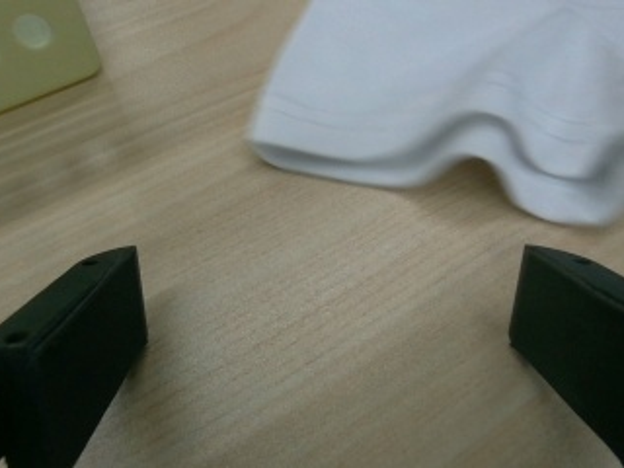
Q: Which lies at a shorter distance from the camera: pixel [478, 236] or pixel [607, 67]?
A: Pixel [478, 236]
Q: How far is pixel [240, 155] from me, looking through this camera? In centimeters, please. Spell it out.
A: Thirteen centimetres
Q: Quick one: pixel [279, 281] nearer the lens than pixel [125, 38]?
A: Yes
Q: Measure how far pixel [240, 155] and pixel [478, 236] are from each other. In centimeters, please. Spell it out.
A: Seven centimetres
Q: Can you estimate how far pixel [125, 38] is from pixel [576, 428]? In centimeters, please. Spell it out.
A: Eighteen centimetres
